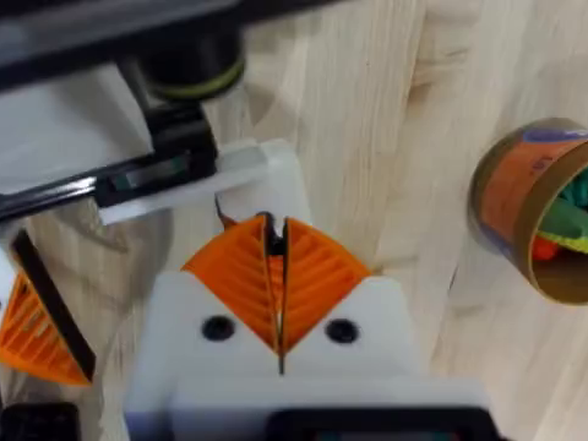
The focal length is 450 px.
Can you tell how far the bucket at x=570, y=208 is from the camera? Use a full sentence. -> The photo places the bucket at x=570, y=208 at a depth of 14.1 in.
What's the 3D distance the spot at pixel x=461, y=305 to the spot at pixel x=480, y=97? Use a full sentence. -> The actual distance between the spot at pixel x=461, y=305 and the spot at pixel x=480, y=97 is close to 8.8 in.
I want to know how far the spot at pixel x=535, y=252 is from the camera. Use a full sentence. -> In camera coordinates, the spot at pixel x=535, y=252 has a depth of 16.1 in.
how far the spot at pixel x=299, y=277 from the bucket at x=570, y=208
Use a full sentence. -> In the real scene, the spot at pixel x=299, y=277 and the bucket at x=570, y=208 are separated by 11.1 in, point to point.
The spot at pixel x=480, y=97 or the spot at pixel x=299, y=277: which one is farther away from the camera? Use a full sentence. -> Of the pair the spot at pixel x=480, y=97 and the spot at pixel x=299, y=277, the one farther out is the spot at pixel x=480, y=97.
